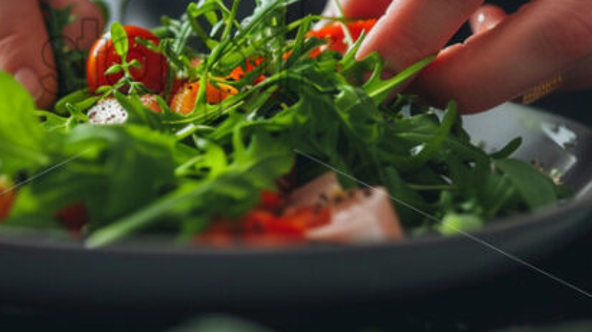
the gray ceramic plate located at (x=156, y=266) depth value - 38.9 centimeters
depth at the pink meat slice located at (x=349, y=211) - 44.5 centimeters
d(the pink meat slice located at (x=349, y=211), the gray ceramic plate located at (x=156, y=266)) - 8.1 centimeters
